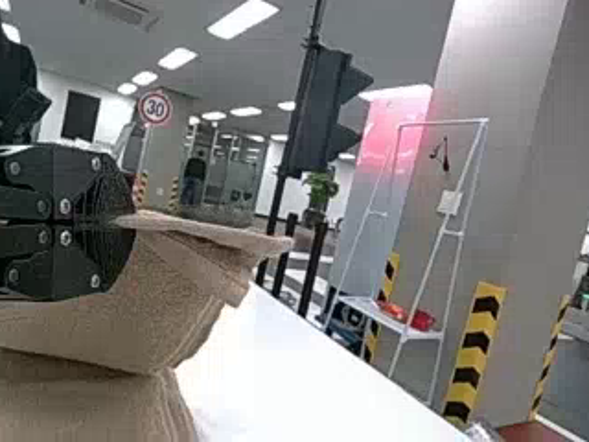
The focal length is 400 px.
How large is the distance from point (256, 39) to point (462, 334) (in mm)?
4593

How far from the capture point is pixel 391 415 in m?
0.447

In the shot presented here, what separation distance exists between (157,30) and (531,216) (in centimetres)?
520.3

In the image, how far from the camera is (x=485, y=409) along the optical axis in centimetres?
219.2

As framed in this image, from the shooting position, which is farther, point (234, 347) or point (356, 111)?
point (356, 111)

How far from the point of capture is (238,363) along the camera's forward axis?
19.15 inches

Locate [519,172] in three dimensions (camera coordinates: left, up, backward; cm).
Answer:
(-109.2, 23.8, -200.5)

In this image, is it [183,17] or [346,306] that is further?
[183,17]

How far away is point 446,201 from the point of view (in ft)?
7.538

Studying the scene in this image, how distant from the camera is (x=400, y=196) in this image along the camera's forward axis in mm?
2614

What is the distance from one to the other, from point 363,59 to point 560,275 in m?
3.979

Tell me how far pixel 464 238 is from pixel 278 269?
1158mm

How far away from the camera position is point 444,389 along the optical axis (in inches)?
84.28

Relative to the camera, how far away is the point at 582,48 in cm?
206.0

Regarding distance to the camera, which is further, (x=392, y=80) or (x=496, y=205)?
(x=392, y=80)

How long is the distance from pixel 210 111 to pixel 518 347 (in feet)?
25.791

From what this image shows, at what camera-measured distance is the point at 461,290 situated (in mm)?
2166

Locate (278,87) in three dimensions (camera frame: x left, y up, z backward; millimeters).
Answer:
(291, 2364, -7055)

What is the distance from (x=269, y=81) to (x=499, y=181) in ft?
17.845

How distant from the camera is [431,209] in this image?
239.3cm

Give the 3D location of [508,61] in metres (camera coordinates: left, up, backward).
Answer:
(-1.104, 0.824, -2.121)

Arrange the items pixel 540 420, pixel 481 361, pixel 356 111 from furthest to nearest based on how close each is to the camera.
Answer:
pixel 356 111, pixel 540 420, pixel 481 361

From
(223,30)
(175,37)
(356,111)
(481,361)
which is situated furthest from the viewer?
(356,111)
